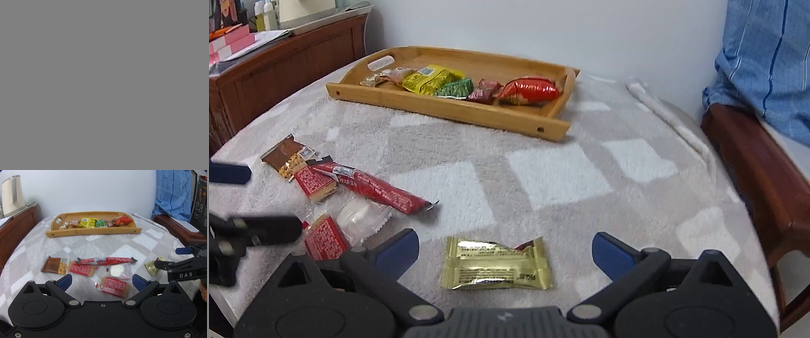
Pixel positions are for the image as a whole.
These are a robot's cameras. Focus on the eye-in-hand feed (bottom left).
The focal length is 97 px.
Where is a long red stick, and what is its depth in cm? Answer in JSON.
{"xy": [107, 260], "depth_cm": 23.8}
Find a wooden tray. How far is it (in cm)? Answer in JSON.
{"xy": [93, 231], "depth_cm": 35.0}
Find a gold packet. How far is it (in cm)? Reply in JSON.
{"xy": [151, 267], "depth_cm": 24.1}
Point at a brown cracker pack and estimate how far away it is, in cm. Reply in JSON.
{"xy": [55, 266], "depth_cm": 22.1}
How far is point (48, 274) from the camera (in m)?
0.22
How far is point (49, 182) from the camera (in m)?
0.49
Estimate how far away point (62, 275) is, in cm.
21.8
